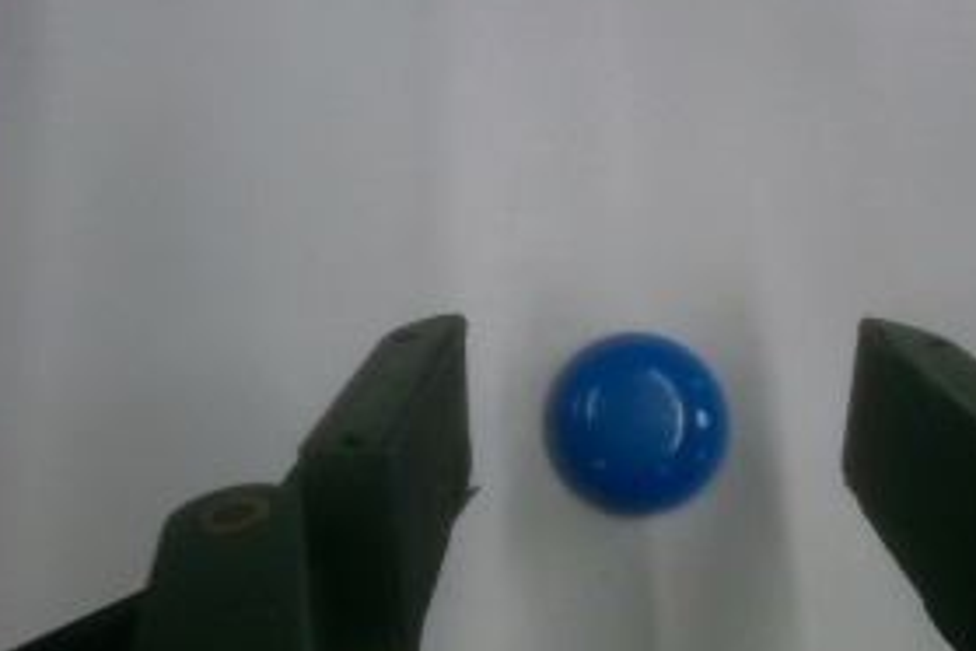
In the real world, how wide is the small glossy blue ball? Report lengths in metres. Number only.
Answer: 0.03
distance from camera to the white table sheet? Report lengths in metres. Number only.
Answer: 0.13
Give me the range from the camera to the small glossy blue ball. Report lengths in metres. Number only.
Answer: 0.12
Please determine how far apart the white table sheet at (550, 110) and the small glossy blue ball at (638, 421) are. Report lengths in metres. Number only.
Answer: 0.06
